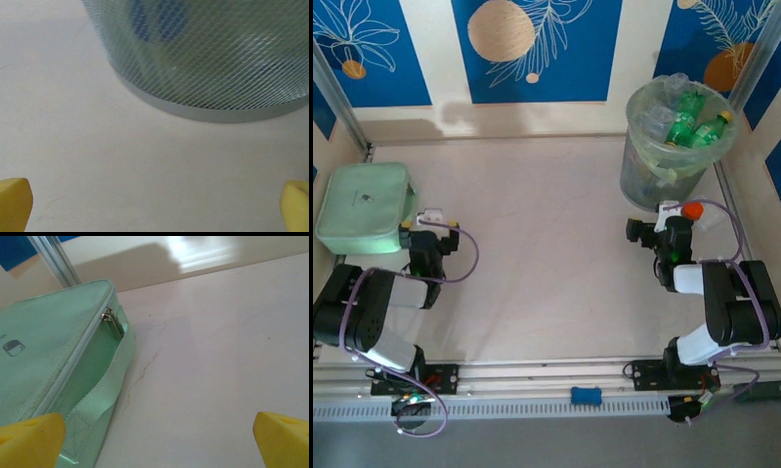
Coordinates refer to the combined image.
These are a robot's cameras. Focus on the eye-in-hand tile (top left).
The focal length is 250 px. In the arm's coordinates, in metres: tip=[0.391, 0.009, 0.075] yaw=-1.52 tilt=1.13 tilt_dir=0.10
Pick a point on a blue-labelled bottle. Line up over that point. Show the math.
Blue-labelled bottle: pixel (158, 11)
Spot straight below the gripper: (167, 226)
Error right in the picture: about 0.005 m (measured in the arm's xy plane; from this camera angle, the point appears left of the landing spot)
Error up in the picture: about 0.071 m
Picture right, in the arm's axes = (cos(yaw), sin(yaw)) = (cos(-1.52), sin(-1.52)) = (0.051, -0.999)
Picture up, in the arm's axes = (-sin(yaw), cos(yaw)) = (0.999, 0.051)
Move = error right * picture right + error up * picture up = 0.005 * (0.051, -0.999) + 0.071 * (0.999, 0.051) = (0.071, -0.001) m
Target = tip + move = (0.391, 0.009) + (0.071, -0.001) = (0.462, 0.008) m
Length of the move = sqrt(0.071^2 + (-0.001)^2) = 0.071 m
Lined up already (within 0.02 m)? 0.071 >= 0.02, so no
